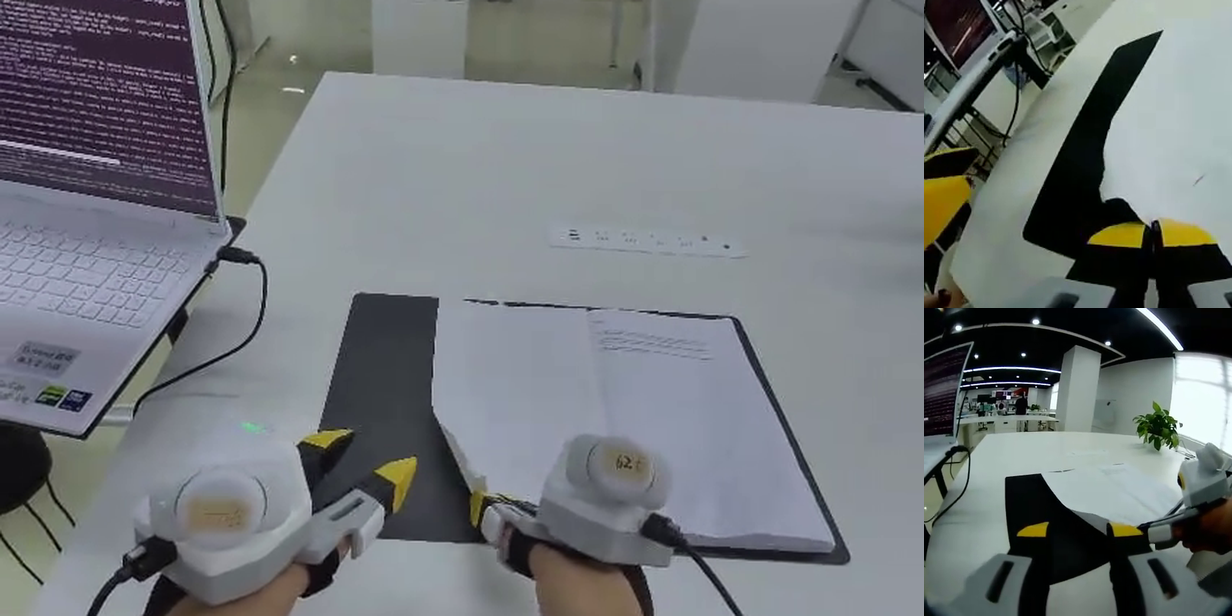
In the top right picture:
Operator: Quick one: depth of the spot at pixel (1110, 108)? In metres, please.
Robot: 0.269m
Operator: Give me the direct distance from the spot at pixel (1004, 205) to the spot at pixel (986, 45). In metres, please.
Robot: 0.287m
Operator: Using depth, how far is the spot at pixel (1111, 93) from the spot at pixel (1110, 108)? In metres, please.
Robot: 0.031m
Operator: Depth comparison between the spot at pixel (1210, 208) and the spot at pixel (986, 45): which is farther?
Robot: the spot at pixel (986, 45)
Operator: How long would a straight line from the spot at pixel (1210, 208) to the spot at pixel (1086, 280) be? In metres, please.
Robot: 0.088m
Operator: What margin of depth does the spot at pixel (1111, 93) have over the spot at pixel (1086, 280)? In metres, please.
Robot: 0.218m
